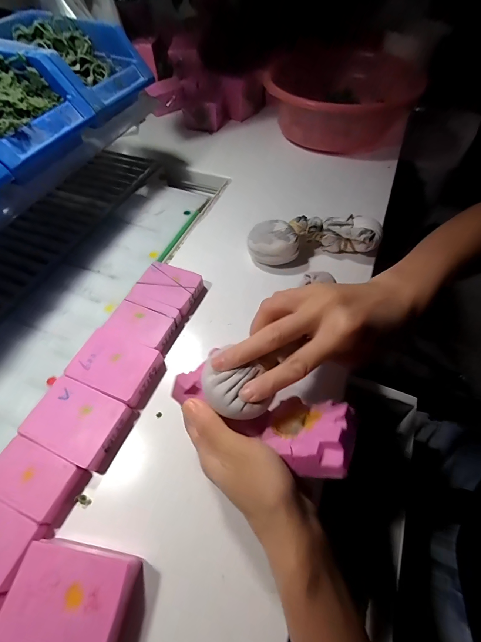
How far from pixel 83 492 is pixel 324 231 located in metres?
0.372

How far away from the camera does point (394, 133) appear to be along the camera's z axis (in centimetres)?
49.6

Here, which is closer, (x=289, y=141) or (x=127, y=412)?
(x=127, y=412)

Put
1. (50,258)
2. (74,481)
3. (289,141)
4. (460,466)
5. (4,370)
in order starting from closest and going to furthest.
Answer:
(74,481), (4,370), (460,466), (50,258), (289,141)

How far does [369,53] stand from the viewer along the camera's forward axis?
1.725ft

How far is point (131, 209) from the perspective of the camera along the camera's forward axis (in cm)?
44.5

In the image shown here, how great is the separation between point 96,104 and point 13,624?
0.462 m

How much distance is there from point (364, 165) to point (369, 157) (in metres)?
0.019

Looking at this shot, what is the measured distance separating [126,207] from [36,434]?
331mm

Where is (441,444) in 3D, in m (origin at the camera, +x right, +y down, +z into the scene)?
(0.261, 0.160, 0.381)

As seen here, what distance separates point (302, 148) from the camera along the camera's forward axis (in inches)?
21.16

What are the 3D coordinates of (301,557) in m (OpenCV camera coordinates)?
(0.035, 0.133, 0.166)

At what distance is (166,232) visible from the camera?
41.8 centimetres

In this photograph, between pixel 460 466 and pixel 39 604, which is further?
pixel 460 466

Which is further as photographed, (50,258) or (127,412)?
(50,258)

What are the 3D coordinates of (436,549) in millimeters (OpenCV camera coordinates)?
(198, 231, 297)

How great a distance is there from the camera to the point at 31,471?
0.797ft

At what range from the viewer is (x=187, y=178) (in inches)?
20.41

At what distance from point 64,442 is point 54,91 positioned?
14.27 inches

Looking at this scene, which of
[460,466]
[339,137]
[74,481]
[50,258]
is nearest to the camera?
[74,481]

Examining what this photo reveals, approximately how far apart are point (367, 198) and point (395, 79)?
0.229 m

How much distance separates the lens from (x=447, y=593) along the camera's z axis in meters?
0.278

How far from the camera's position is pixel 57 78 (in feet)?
1.016
